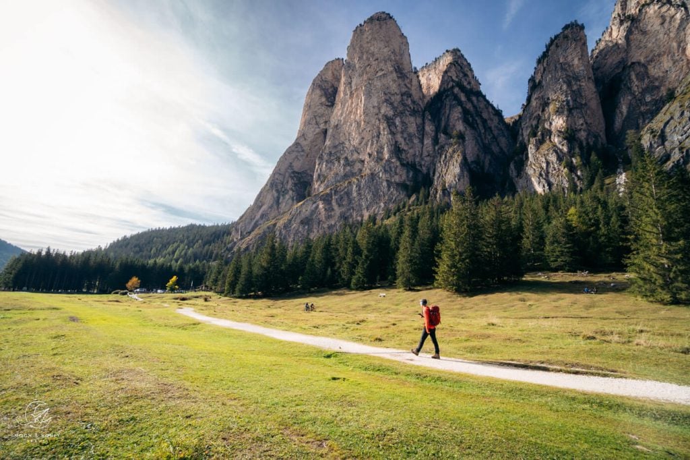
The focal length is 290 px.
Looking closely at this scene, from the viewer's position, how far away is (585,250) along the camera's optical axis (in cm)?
7019

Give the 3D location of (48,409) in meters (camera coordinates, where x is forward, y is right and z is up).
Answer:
(6.59, -6.75, -4.09)

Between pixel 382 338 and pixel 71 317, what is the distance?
29933mm

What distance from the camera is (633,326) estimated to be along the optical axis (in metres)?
23.4

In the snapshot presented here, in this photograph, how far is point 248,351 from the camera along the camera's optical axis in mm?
16438

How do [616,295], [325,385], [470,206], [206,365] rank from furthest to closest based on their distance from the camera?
[470,206] → [616,295] → [206,365] → [325,385]

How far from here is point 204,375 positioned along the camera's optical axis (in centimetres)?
1035

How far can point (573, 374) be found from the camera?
42.1ft

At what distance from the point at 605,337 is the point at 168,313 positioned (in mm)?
47763

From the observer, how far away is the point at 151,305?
58406 millimetres

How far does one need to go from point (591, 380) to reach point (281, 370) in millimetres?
12619

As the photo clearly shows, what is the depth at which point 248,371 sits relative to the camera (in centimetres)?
1118

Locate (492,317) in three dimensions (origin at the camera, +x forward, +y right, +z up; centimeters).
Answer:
(3750, 1905, -1129)

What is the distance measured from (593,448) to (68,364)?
52.4 ft

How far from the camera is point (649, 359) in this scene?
14688 mm

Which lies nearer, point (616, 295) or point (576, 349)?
point (576, 349)

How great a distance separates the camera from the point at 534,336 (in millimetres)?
21359

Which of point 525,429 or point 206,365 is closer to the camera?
point 525,429

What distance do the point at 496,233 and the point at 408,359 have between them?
178 ft

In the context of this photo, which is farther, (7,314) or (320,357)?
(7,314)

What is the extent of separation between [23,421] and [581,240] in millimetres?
90720

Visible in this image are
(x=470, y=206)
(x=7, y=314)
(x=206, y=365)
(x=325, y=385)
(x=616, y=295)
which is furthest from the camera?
(x=470, y=206)

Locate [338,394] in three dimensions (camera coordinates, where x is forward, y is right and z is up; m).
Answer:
(8.91, -0.20, -5.05)
